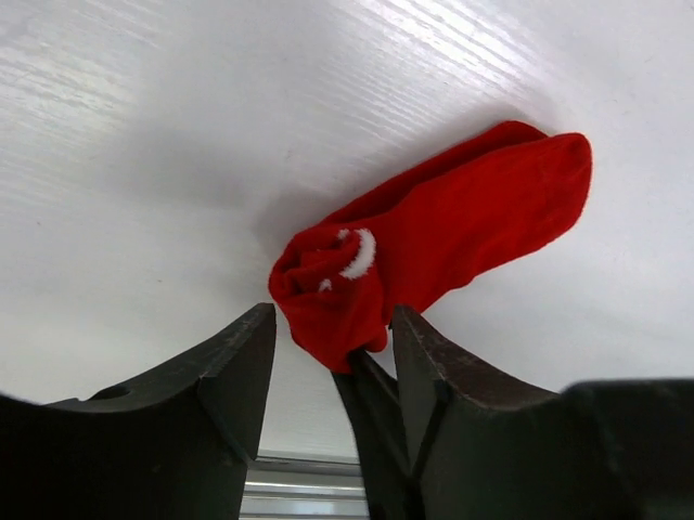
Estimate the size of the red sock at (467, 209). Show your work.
True size: about 15.2 cm
Endpoints: (289, 324), (581, 136)
Apparent size = sqrt((581 - 289)^2 + (324 - 136)^2) = 347 px
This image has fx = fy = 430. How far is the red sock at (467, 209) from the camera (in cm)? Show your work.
Depth = focal length * true size / apparent size = 430 * 15.2 / 347 = 18.8 cm
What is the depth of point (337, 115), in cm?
16.8
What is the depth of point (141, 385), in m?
0.079
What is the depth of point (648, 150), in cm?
21.0
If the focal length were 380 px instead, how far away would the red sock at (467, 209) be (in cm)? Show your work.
Depth = focal length * true size / apparent size = 380 * 15.2 / 347 = 16.6 cm
